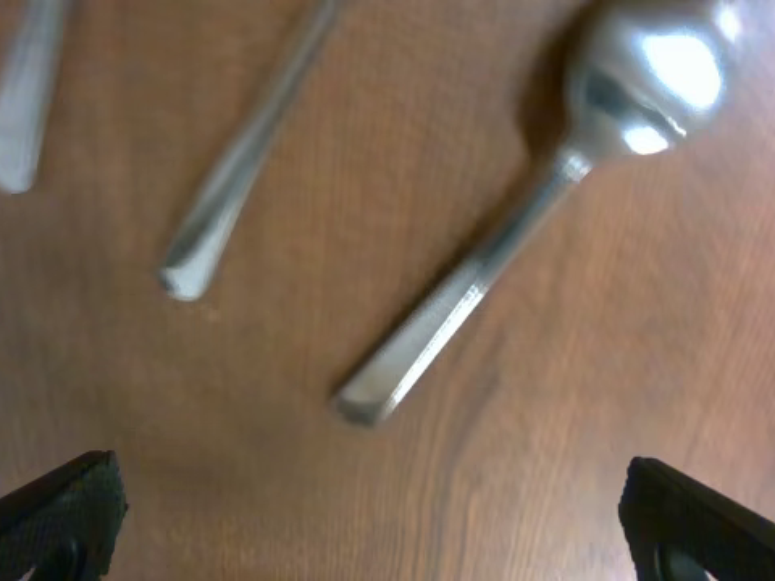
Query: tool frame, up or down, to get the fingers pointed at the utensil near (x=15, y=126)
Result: up
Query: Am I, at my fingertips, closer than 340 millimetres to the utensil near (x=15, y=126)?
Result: yes
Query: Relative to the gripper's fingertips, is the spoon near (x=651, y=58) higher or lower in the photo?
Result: higher
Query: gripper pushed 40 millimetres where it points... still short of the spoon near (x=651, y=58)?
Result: yes
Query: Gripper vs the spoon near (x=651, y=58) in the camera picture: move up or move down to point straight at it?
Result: up
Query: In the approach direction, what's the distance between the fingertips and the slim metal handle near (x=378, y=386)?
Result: 90 millimetres
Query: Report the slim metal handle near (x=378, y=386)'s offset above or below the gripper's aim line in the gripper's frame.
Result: 42 millimetres down
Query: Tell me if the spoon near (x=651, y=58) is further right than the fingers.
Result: yes
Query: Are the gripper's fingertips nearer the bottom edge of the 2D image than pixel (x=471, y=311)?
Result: yes
